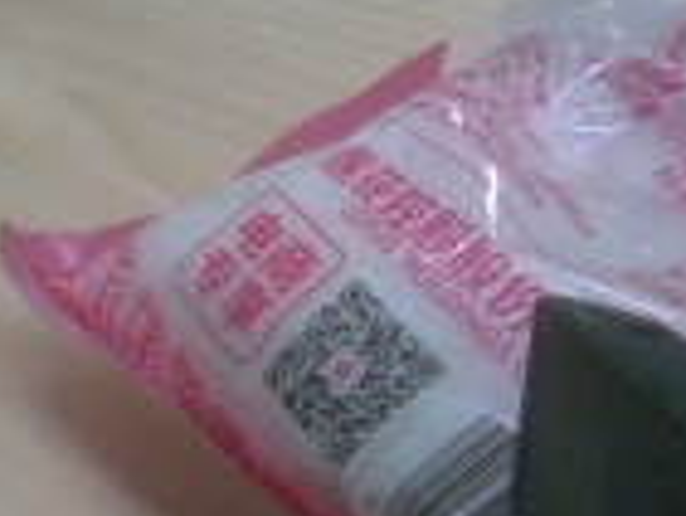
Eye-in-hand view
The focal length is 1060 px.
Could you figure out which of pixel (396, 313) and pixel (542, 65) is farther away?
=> Measured from the camera, the farther of pixel (396, 313) and pixel (542, 65) is pixel (542, 65).
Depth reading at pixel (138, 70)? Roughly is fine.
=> The depth of pixel (138, 70) is 28 centimeters.
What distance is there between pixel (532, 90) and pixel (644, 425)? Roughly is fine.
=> The distance from pixel (532, 90) to pixel (644, 425) is 12 centimeters.
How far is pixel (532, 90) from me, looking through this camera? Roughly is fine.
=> The distance from the camera to pixel (532, 90) is 20 centimeters.
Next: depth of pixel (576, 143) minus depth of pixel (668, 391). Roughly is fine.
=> The additional distance from the camera to pixel (576, 143), beyond pixel (668, 391), is 11 centimeters.
